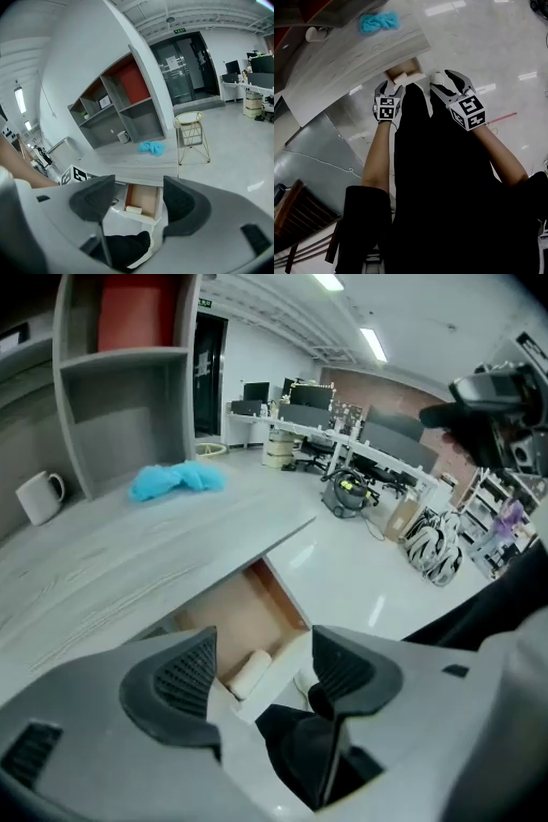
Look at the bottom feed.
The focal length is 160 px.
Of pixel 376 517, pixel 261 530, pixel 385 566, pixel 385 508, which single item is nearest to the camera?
pixel 261 530

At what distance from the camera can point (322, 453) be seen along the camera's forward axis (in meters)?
2.51

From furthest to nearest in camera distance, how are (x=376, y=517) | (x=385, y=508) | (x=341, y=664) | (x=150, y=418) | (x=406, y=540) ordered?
(x=385, y=508)
(x=376, y=517)
(x=406, y=540)
(x=150, y=418)
(x=341, y=664)

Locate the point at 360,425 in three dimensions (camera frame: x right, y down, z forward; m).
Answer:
(0.995, -1.395, 1.478)

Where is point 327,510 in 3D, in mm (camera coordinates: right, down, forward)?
(634, -433, 1830)

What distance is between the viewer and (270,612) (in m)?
0.32

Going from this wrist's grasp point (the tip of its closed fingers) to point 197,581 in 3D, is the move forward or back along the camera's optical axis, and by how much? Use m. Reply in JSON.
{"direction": "forward", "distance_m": 0.041}

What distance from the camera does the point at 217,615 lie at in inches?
10.86

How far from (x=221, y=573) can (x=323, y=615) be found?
93.7 centimetres

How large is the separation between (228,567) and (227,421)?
3.82m

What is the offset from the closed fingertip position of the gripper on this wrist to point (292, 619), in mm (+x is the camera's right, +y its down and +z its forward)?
(37, 92, 205)

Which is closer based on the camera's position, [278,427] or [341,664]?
[341,664]

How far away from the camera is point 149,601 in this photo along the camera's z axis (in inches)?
4.90

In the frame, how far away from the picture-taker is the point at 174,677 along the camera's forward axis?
0.162ft

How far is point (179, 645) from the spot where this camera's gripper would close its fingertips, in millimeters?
69

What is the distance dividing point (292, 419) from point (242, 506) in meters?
2.41

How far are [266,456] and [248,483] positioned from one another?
2678 mm

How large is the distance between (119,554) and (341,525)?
1787 millimetres

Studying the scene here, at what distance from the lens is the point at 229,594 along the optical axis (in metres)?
0.30

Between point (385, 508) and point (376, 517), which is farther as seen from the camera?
point (385, 508)

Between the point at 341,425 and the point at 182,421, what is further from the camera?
the point at 341,425

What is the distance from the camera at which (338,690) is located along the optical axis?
0.06 meters

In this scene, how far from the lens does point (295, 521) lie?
24.5cm

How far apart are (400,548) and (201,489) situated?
2031mm

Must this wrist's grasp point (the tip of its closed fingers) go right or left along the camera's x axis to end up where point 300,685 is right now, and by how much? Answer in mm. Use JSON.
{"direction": "right", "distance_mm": 127}

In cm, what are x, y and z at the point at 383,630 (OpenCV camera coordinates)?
(73.7, 55.0, 90.2)

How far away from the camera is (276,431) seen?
2.27m
